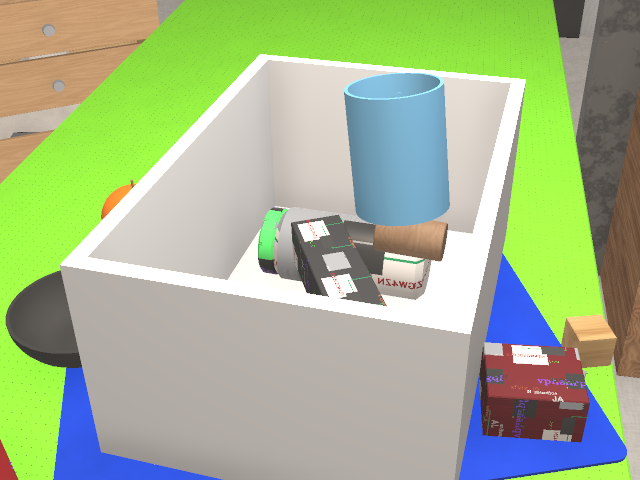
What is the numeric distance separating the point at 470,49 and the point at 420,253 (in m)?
0.70

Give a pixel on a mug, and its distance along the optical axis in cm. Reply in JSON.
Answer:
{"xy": [398, 148], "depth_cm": 66.4}

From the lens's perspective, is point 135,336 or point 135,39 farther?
point 135,39

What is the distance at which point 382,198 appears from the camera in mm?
686

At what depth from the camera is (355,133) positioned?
26.73 inches

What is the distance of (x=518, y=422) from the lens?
62.5 cm

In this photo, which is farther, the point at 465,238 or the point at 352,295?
the point at 465,238

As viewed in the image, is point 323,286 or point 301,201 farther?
point 301,201

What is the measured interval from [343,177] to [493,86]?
184mm

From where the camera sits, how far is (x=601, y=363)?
697mm

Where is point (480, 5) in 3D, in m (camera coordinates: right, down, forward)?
(0.286, -0.418, 1.502)

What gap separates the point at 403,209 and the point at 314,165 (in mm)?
211

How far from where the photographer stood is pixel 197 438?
0.59 meters

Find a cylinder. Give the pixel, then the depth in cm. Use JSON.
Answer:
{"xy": [413, 240], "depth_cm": 70.4}

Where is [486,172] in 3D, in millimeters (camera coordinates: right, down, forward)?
(163, -66, 825)

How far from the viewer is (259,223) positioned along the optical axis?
874mm

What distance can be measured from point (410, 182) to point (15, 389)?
0.36 metres

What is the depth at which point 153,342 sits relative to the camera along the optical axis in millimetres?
549

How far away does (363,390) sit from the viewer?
0.52m
